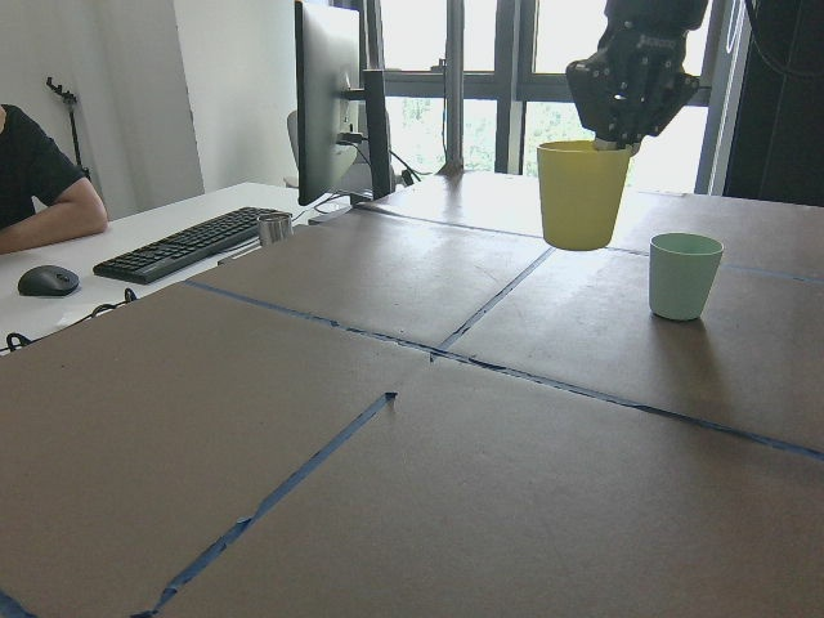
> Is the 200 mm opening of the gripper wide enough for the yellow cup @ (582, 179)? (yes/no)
Yes.
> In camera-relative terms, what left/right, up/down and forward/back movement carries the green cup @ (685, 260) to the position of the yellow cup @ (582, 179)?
Left by 148 mm / up by 55 mm / back by 139 mm.
